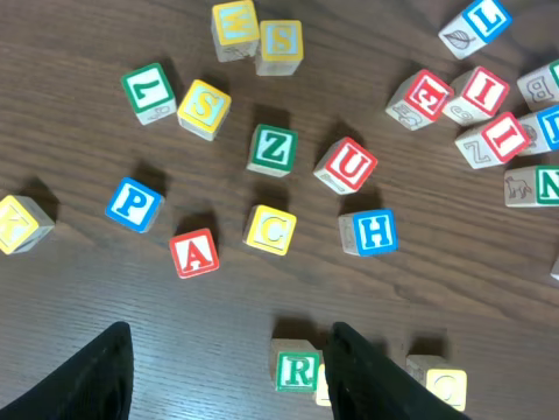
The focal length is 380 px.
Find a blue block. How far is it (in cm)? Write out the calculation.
Pixel: (134, 205)
Edge pixels: (114, 195), (154, 216)
Apparent size = √((154 − 114)² + (216 − 195)²) = 45 px
True size ≈ 3.1 cm
Depth = focal length × true size ÷ apparent size = 380 × 3.1 ÷ 45 = 26.2 cm
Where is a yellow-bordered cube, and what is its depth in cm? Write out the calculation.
Pixel: (271, 223)
Edge pixels: (248, 223), (292, 236)
Apparent size = √((292 − 248)² + (236 − 223)²) = 46 px
True size ≈ 3.2 cm
Depth = focal length × true size ÷ apparent size = 380 × 3.2 ÷ 46 = 26.4 cm
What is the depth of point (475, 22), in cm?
28.4
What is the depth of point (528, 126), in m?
0.29
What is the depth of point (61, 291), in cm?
28.8
